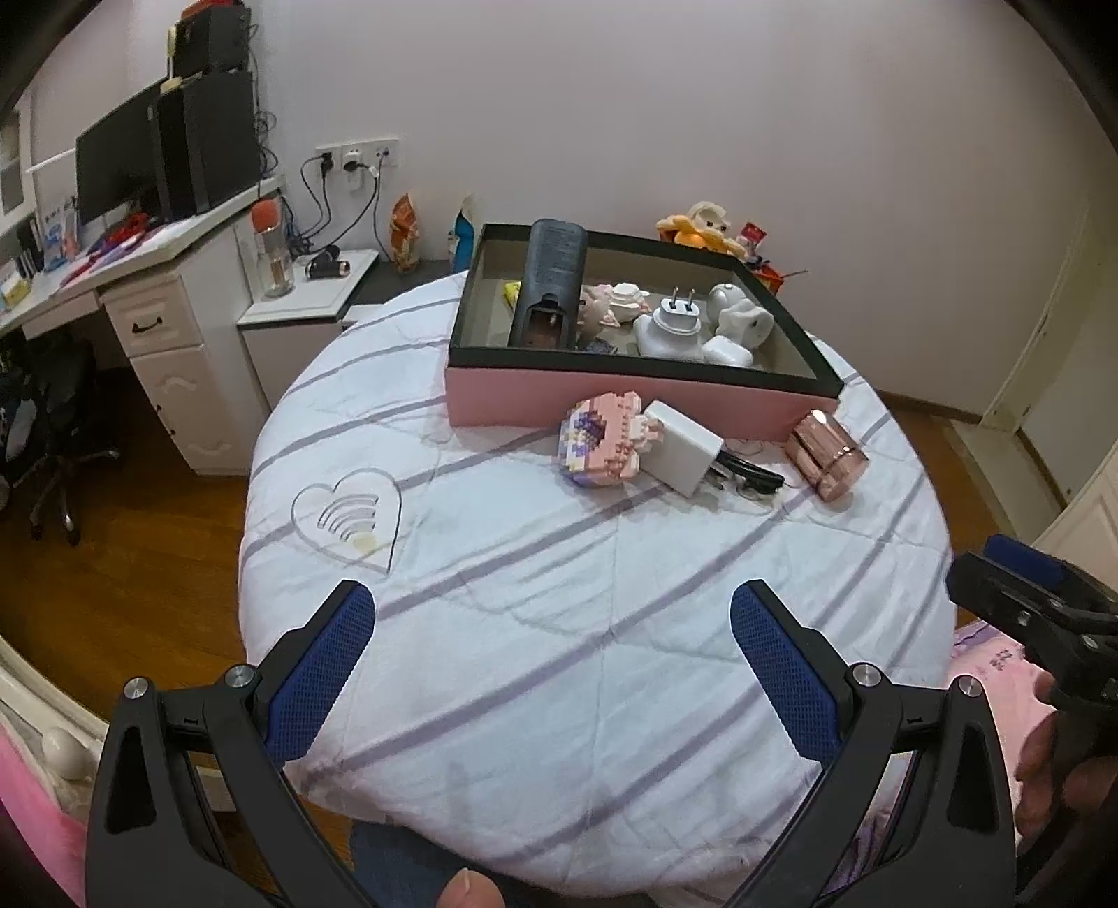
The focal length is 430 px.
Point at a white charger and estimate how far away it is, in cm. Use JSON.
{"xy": [682, 448], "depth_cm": 23.8}
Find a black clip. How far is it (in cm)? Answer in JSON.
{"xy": [752, 476], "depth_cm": 25.0}
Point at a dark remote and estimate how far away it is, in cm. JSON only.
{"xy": [553, 280], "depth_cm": 27.8}
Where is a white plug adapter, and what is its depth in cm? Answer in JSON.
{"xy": [671, 329], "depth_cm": 29.3}
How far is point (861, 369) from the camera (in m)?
1.54
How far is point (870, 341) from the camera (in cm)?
141.5
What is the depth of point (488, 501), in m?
0.23
